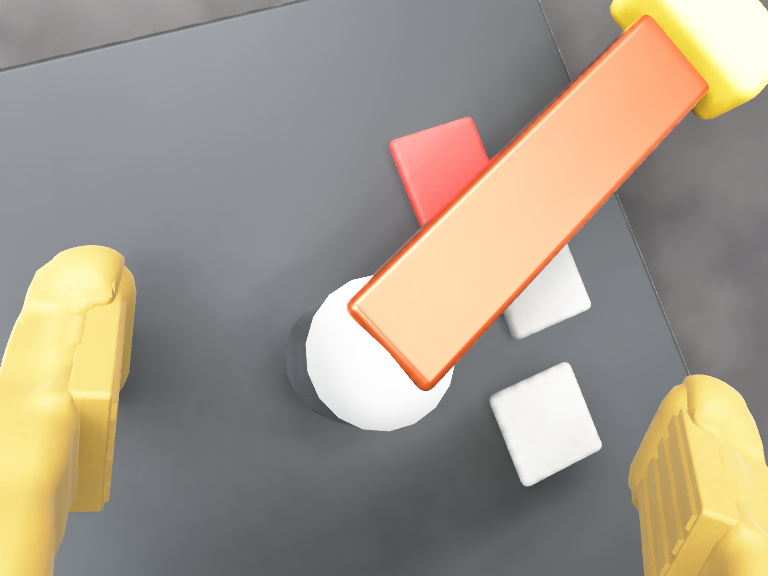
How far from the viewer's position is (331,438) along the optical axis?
5.67 inches

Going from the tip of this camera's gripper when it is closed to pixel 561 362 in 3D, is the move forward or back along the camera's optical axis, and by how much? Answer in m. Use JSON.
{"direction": "forward", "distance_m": 0.026}

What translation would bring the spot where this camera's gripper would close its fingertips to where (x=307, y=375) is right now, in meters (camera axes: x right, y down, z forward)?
(-0.016, -0.002, -0.015)

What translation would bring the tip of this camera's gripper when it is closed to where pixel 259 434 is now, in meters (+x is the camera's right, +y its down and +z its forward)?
(-0.028, 0.013, 0.005)

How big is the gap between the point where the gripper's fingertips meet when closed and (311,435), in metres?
0.02

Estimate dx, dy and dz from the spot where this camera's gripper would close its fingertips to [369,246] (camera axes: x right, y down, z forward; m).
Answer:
(-0.006, -0.026, 0.017)

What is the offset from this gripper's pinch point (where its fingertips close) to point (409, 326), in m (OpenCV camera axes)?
(0.002, -0.010, -0.013)

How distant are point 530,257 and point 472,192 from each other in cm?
1.7

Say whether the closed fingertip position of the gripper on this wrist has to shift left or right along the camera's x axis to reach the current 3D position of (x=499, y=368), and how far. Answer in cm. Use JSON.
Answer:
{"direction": "right", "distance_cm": 2.4}

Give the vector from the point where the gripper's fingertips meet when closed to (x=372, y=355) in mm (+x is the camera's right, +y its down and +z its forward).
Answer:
(-5, -5, -14)

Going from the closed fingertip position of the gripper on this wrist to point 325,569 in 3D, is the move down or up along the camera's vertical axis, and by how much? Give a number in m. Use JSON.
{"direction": "down", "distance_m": 0.041}

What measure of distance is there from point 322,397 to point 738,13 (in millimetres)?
117

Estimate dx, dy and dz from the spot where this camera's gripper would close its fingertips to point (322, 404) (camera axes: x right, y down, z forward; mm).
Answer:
(-14, 4, -13)

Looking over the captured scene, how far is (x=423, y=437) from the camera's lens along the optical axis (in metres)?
0.15

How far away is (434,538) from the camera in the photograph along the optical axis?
0.15 m

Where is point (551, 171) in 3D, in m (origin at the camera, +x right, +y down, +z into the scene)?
(0.033, -0.023, 0.134)

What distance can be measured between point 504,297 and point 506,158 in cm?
2.7

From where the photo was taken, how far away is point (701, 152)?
19.5cm

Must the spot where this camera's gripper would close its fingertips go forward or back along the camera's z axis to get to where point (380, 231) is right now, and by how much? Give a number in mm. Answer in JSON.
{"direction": "forward", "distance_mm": 18}

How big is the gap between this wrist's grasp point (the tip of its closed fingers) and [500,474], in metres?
0.04
